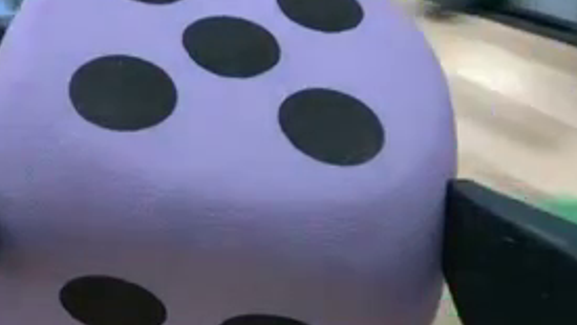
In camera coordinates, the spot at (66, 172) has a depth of 93mm.
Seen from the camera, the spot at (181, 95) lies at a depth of 101mm.
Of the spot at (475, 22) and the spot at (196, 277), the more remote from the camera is the spot at (475, 22).
